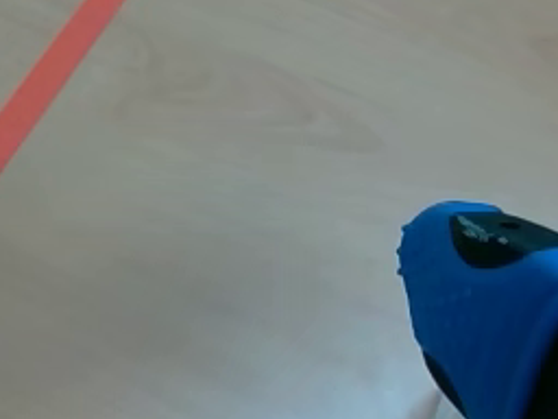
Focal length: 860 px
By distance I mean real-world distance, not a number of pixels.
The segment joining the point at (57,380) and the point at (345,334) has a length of 12.0 centimetres.
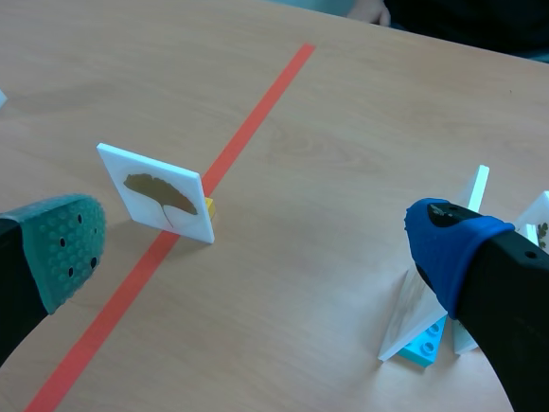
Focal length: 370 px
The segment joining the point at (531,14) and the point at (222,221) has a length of 70.5 centimetres.
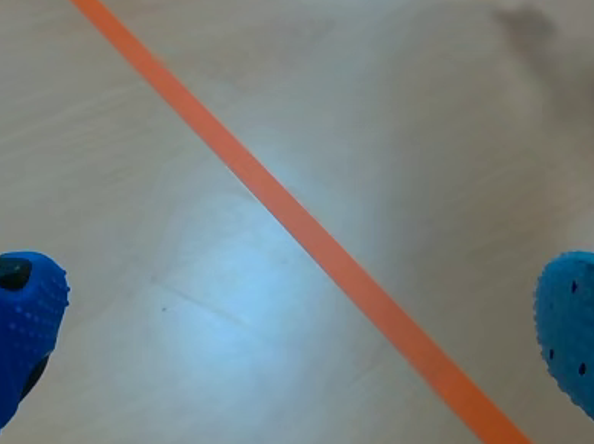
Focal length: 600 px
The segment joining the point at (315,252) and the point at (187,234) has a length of 7.9 centimetres.
